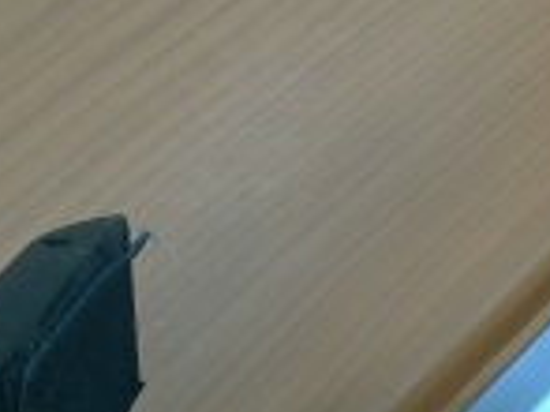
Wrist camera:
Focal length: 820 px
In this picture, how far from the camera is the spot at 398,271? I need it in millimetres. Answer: 147 millimetres.
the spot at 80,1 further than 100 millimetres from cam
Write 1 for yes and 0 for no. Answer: 1
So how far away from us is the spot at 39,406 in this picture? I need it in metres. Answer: 0.072 metres.
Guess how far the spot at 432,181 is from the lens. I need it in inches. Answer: 6.1 inches.
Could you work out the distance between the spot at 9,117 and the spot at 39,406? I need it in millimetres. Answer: 102 millimetres.
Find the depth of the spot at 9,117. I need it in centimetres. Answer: 16.2 centimetres.
